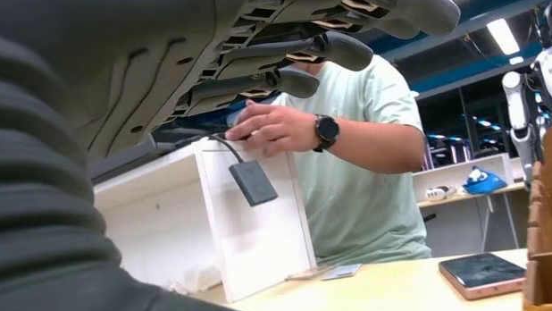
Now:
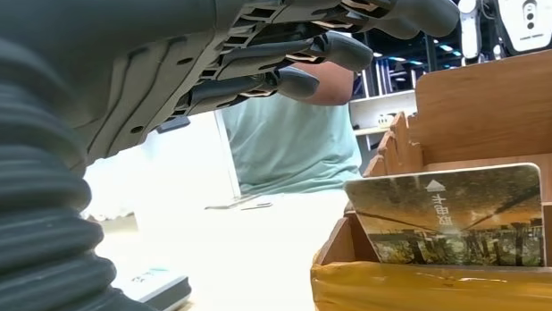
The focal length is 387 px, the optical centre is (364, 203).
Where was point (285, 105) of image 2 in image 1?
[354, 179]
